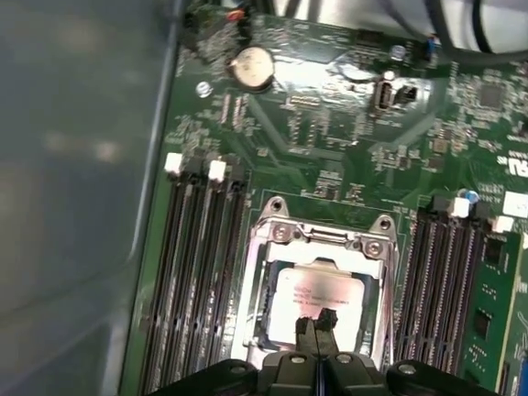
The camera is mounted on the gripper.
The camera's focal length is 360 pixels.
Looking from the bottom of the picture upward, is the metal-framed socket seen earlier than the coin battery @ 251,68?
Yes
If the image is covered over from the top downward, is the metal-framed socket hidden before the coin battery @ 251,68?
No
